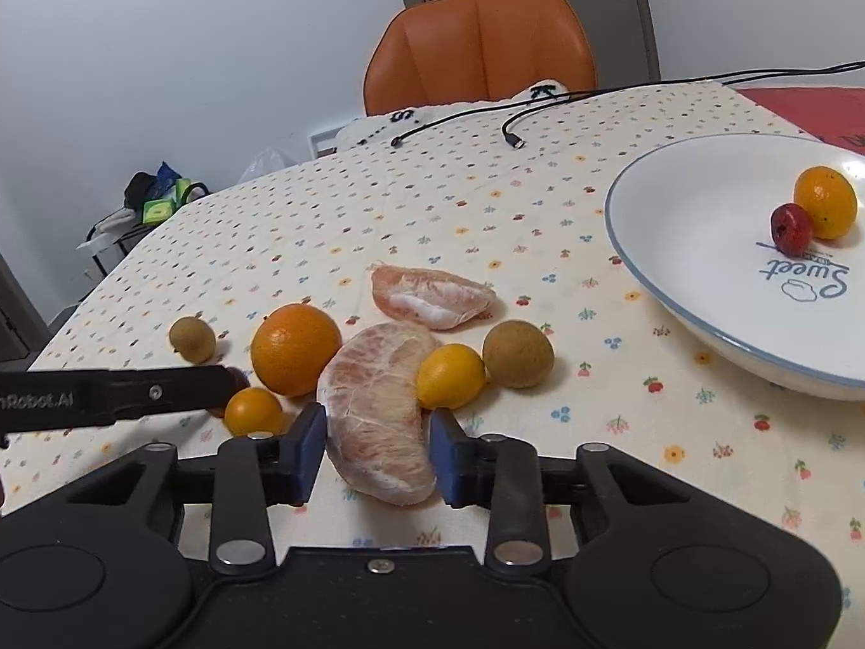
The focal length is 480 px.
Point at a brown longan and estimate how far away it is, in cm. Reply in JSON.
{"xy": [517, 353], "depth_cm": 16.9}
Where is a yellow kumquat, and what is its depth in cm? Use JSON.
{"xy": [451, 374], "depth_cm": 17.3}
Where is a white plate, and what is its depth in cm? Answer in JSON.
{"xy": [685, 221], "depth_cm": 20.7}
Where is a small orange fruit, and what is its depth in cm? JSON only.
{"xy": [253, 409], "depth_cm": 17.5}
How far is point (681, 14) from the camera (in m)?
1.066
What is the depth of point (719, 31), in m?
0.896
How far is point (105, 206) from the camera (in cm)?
198.3
